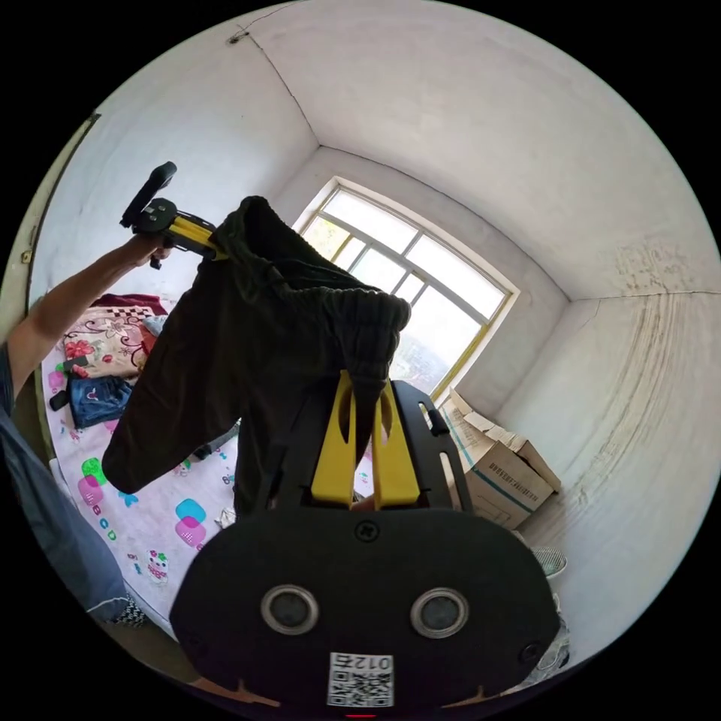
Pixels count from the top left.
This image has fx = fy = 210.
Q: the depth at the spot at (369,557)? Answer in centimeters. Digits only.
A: 4
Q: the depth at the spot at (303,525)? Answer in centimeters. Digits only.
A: 4
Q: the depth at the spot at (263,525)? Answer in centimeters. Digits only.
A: 4
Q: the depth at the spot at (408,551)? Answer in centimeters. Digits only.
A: 4
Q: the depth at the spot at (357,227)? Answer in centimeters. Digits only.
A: 258
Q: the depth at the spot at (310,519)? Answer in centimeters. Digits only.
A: 5
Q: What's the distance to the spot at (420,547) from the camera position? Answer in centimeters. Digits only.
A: 4
